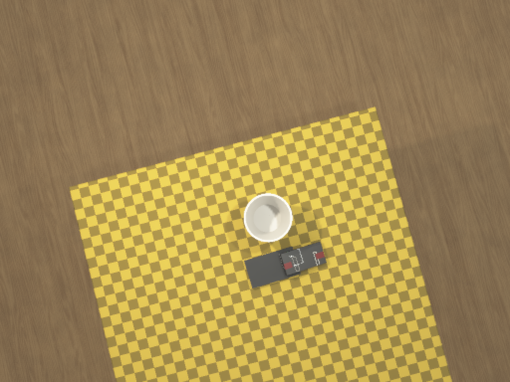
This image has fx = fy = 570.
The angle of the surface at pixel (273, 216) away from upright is 89 deg.
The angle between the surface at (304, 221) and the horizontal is 0 deg.
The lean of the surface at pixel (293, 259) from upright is 78 deg.
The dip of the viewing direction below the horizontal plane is 87 deg.
